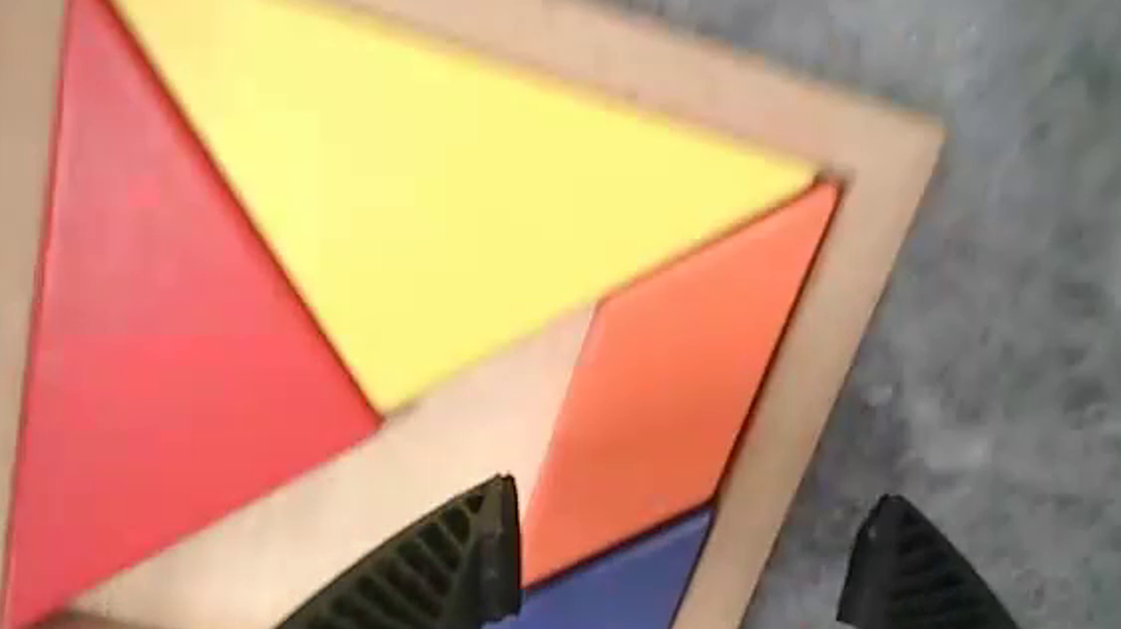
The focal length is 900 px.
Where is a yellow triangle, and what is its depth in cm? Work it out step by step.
Pixel: (435, 225)
Edges: (345, 361), (451, 46)
Apparent size = √((451 − 345)² + (361 − 46)²) = 332 px
True size ≈ 4.6 cm
Distance = focal length × true size ÷ apparent size = 900 × 4.6 ÷ 332 = 12.5 cm
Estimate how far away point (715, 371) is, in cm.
13.1
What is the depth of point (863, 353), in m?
0.139
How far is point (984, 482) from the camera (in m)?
0.147
